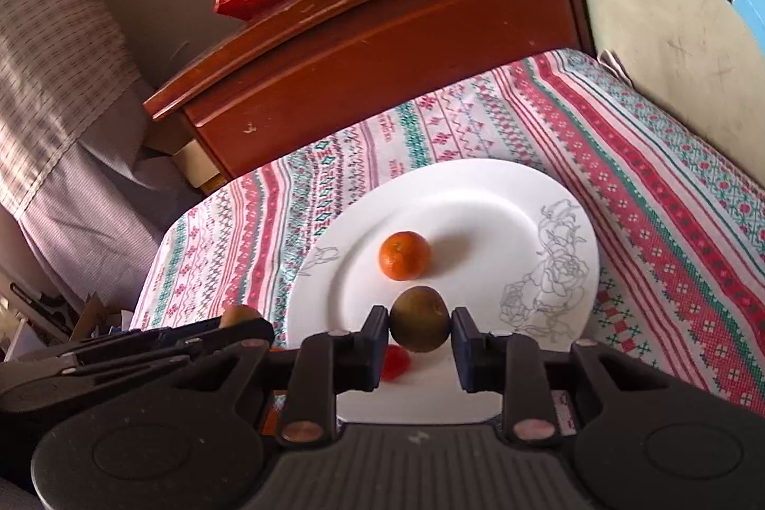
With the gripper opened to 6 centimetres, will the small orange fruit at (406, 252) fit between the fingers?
Yes
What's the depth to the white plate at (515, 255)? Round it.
Around 24 centimetres
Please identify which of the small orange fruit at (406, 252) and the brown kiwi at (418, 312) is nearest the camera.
The brown kiwi
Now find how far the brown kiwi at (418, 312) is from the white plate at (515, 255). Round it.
Around 11 centimetres
